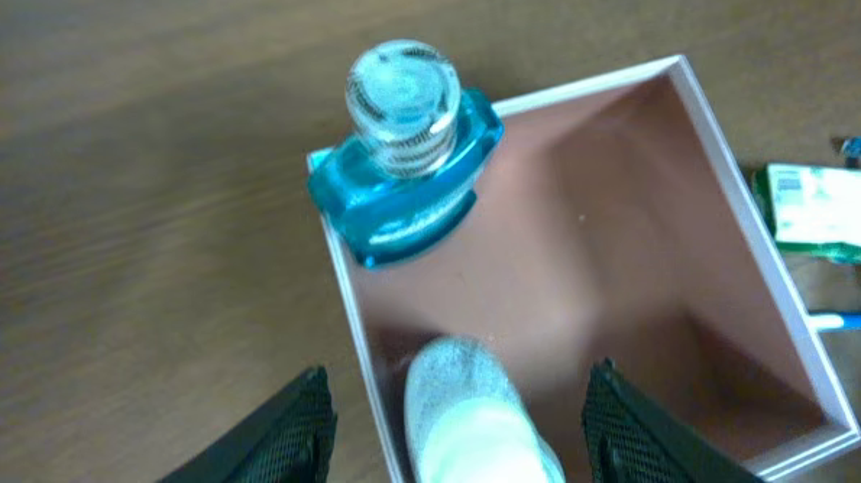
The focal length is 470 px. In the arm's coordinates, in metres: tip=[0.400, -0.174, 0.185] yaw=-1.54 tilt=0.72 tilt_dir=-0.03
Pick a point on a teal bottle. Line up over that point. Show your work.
Teal bottle: at (408, 154)
Spot straight below the gripper: (442, 364)
Offset right in the image ≈ -0.014 m
Offset up in the image ≈ 0.063 m
Image right, in the arm's axes = (cos(yaw), sin(yaw)) = (cos(-1.54), sin(-1.54)) = (0.031, -1.000)
Image up, in the arm's axes = (-sin(yaw), cos(yaw)) = (1.000, 0.031)
Move = offset right × image right + offset up × image up = -0.014 × (0.031, -1.000) + 0.063 × (1.000, 0.031) = (0.063, 0.016) m
Goal = tip + move = (0.400, -0.174) + (0.063, 0.016) = (0.463, -0.158) m
Distance to move = √(0.063² + 0.016²) = 0.065 m
Lined up to begin with (within 0.02 m)? 0.065 ≥ 0.02, so no
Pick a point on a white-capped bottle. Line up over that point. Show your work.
White-capped bottle: at (465, 422)
Spot straight below the gripper: (442, 364)
Offset right in the image ≈ 0.007 m
Offset up in the image ≈ -0.016 m
Image right, in the arm's axes = (cos(yaw), sin(yaw)) = (cos(-1.54), sin(-1.54)) = (0.031, -1.000)
Image up, in the arm's axes = (-sin(yaw), cos(yaw)) = (1.000, 0.031)
Move = offset right × image right + offset up × image up = 0.007 × (0.031, -1.000) + (-0.016) × (1.000, 0.031) = (-0.016, -0.007) m
Goal = tip + move = (0.400, -0.174) + (-0.016, -0.007) = (0.384, -0.181) m
Distance to move = √((-0.016)² + (-0.007)²) = 0.017 m
Lined up to begin with (within 0.02 m)? 0.017 < 0.02, so yes
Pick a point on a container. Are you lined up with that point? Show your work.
Container: at (751, 274)
Spot straight below the gripper: (442, 364)
Offset right in the image ≈ 0.153 m
Offset up in the image ≈ 0.046 m
Image right, in the arm's axes = (cos(yaw), sin(yaw)) = (cos(-1.54), sin(-1.54)) = (0.031, -1.000)
Image up, in the arm's axes = (-sin(yaw), cos(yaw)) = (1.000, 0.031)
Move = offset right × image right + offset up × image up = 0.153 × (0.031, -1.000) + 0.046 × (1.000, 0.031) = (0.051, -0.152) m
Goal = tip + move = (0.400, -0.174) + (0.051, -0.152) = (0.451, -0.326) m
Distance to move = √(0.051² + (-0.152)²) = 0.160 m
Lined up (within 0.02 m)? 0.160 ≥ 0.02, so no
